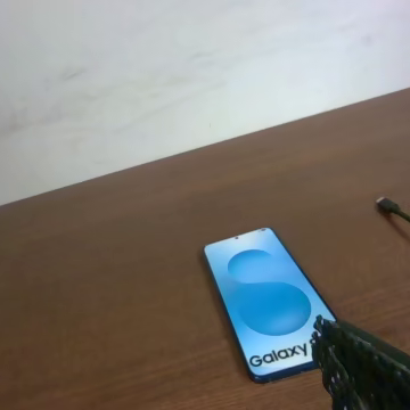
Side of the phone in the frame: right.
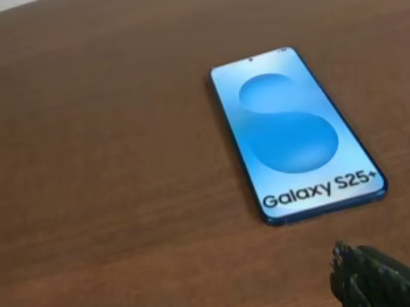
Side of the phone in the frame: right.
